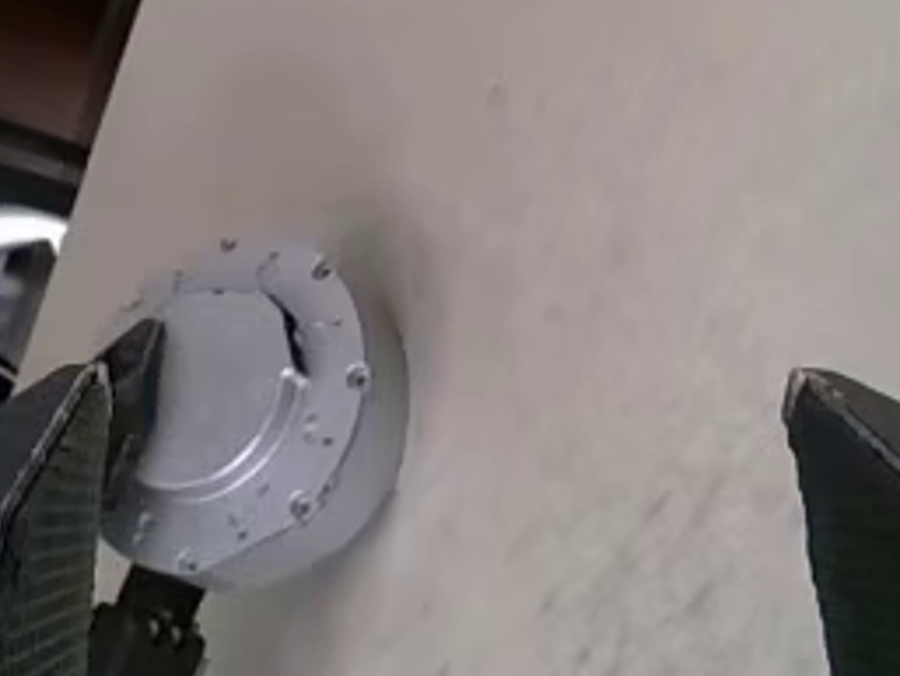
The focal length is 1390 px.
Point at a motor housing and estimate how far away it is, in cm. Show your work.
Pixel: (246, 415)
Edge pixels: (243, 589), (277, 244)
Span in pixels = √((277 - 243)² + (589 - 244)²) = 347 px
Actual span ≈ 9.3 cm
Depth = focal length × actual span / span in pixels = 1390 × 9.3 / 347 = 37.3 cm
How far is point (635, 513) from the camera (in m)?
0.272
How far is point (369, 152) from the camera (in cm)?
42.0
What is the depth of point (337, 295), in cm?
36.1
